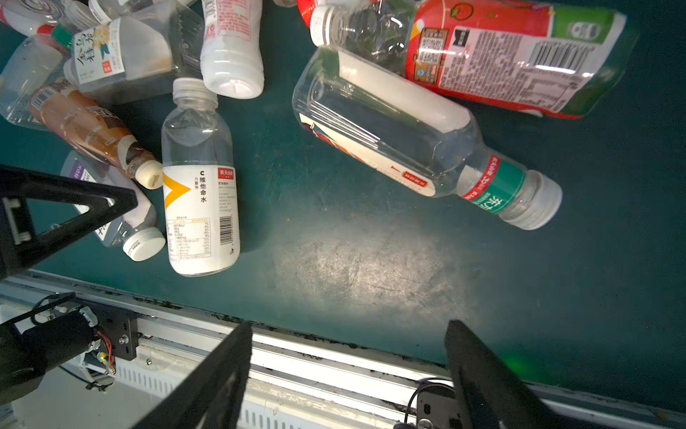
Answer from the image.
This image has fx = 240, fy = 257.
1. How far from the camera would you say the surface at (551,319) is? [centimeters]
20.8 centimeters
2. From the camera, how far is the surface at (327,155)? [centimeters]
25.3 centimeters
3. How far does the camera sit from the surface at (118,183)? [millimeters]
309 millimeters
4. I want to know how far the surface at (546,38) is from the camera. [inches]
5.6 inches
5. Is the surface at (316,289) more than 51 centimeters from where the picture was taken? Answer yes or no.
no
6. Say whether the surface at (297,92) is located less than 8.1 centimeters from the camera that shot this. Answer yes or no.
no
